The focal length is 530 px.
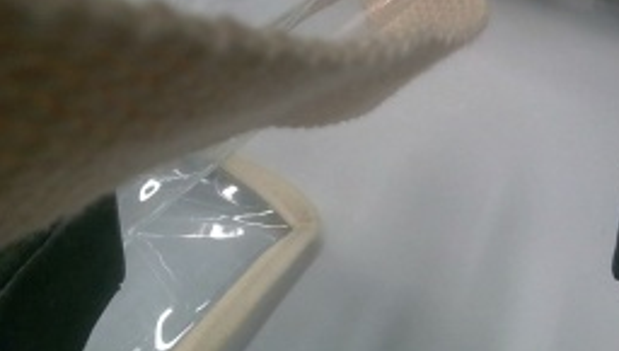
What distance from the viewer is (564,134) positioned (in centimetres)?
25.4

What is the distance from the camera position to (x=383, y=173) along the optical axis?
0.214 metres

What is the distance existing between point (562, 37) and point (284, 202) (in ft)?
0.795

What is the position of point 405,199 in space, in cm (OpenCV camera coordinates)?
(3.7, 0.9, 20.6)

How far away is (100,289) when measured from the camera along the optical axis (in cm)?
8.4

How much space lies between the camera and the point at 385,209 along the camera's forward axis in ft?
0.658

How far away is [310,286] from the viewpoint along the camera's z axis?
0.172 metres

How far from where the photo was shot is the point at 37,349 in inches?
2.72

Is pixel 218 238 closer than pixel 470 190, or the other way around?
pixel 218 238

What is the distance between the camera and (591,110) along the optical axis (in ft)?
0.893

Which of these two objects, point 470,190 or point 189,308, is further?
point 470,190

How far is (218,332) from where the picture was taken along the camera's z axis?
0.477 feet

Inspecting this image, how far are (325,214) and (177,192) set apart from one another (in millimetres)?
54

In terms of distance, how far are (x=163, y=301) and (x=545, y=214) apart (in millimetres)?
152

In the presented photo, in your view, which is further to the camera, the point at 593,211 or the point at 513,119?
the point at 513,119

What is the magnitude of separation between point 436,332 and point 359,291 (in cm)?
2.7

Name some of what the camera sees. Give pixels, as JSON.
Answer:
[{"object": "woven strap", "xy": [44, 88]}]

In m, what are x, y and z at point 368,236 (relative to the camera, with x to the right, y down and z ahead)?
(0.021, 0.022, 0.191)
